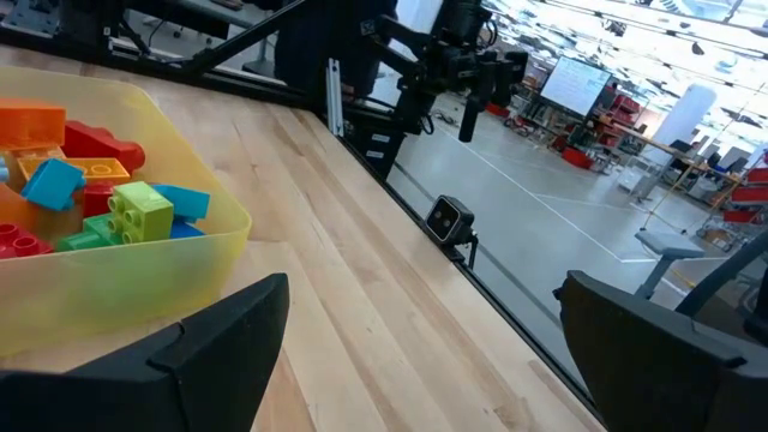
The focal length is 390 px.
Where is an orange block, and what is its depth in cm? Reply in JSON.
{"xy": [33, 119], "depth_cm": 28.6}
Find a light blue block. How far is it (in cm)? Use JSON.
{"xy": [57, 179], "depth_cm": 25.5}
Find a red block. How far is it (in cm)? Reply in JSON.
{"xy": [89, 142], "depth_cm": 32.8}
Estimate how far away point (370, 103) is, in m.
0.912
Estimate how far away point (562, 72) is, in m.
4.346
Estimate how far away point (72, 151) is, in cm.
33.1
